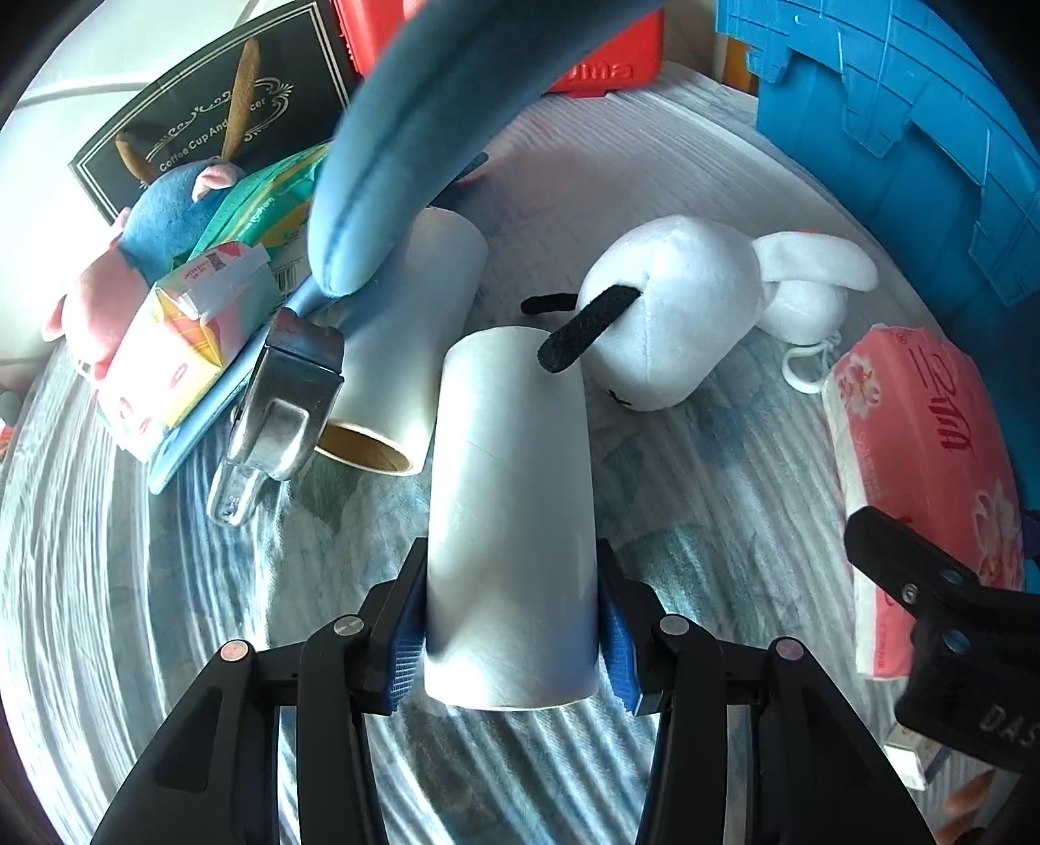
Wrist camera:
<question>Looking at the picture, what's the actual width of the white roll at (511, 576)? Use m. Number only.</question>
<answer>0.040</answer>
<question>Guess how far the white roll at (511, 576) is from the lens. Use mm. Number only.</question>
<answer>82</answer>
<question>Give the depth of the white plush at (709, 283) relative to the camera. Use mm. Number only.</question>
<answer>93</answer>
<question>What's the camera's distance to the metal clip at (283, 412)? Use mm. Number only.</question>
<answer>82</answer>
